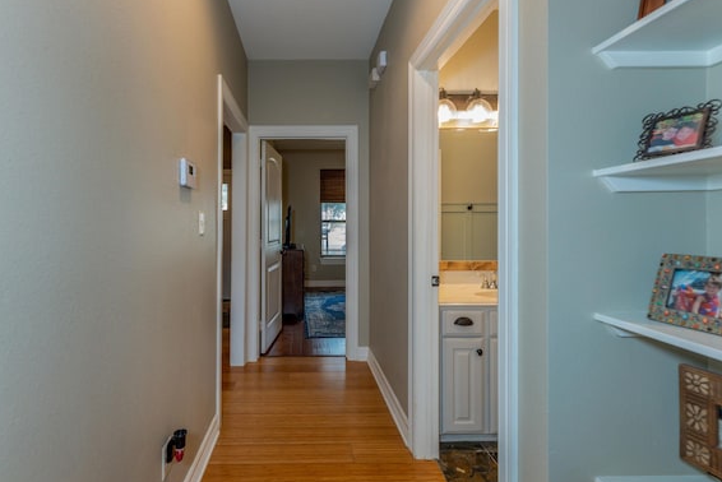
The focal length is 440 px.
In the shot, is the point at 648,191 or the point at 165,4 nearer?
the point at 648,191

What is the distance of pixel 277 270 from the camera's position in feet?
15.3

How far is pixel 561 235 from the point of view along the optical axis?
104 cm

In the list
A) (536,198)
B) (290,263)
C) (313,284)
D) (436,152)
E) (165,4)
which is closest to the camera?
(536,198)

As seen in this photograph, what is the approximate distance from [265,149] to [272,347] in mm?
1897

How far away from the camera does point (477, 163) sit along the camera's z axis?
3030 mm

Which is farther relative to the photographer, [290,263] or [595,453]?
[290,263]

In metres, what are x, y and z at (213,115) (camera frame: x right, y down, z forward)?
(-0.80, -0.69, 2.43)

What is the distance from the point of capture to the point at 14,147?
0.80 m

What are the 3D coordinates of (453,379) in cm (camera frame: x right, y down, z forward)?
(50, 74, 234)

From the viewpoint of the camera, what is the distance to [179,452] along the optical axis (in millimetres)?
1691

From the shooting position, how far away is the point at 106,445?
1.17 metres

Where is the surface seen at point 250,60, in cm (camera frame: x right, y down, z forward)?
(-95, -156, 384)

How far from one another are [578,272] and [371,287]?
274cm

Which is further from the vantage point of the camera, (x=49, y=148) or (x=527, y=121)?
(x=527, y=121)

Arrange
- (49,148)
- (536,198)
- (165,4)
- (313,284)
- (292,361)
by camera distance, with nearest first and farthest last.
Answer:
(49,148), (536,198), (165,4), (292,361), (313,284)

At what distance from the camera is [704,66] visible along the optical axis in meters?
1.04

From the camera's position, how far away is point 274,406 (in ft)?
9.57

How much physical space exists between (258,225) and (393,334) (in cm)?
170

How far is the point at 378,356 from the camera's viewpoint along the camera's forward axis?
3.38m

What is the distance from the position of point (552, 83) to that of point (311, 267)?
741cm

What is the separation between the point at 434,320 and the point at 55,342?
1605 mm

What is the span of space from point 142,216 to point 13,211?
24.5 inches
